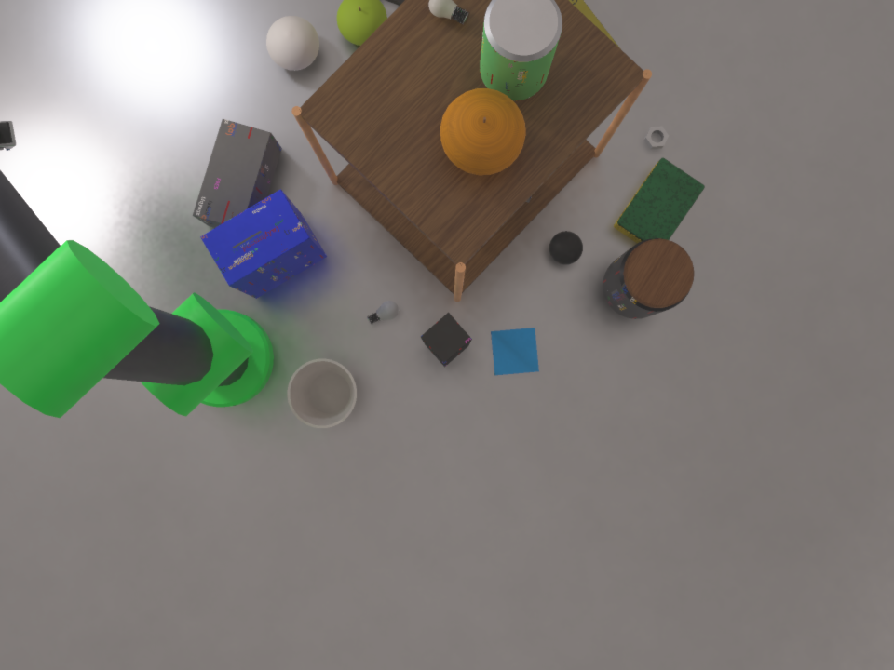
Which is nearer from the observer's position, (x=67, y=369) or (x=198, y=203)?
(x=67, y=369)

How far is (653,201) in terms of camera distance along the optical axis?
4.037 feet

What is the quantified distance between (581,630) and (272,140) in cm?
72.6

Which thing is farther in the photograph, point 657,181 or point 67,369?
point 657,181

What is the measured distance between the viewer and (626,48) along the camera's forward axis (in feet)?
4.19

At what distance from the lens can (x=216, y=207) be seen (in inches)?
46.68

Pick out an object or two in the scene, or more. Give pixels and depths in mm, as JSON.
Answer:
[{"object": "box", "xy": [237, 172], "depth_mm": 1188}, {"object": "ball", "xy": [565, 247], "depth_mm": 1220}]

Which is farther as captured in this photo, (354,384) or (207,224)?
(207,224)

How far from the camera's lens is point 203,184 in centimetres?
118.7

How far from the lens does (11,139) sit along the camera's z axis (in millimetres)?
1027

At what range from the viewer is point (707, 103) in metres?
1.27

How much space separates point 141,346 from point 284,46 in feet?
1.78

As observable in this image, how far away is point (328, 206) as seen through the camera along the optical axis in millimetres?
1266

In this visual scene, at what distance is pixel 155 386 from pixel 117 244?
31.2cm

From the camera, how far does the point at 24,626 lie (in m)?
1.24

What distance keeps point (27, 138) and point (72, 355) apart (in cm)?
67.7

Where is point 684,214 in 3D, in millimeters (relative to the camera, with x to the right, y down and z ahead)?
(299, -152, 1230)

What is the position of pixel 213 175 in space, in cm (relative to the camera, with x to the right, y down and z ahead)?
(-28.3, -19.4, 118.8)
